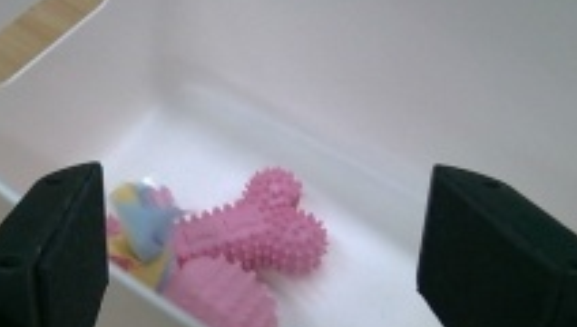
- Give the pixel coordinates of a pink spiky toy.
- (254, 232)
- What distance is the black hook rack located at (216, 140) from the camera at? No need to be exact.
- I can't find the black hook rack in this picture.
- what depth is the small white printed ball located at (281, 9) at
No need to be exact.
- This photo doesn't show any small white printed ball.
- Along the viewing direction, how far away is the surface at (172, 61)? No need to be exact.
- 0.35 meters
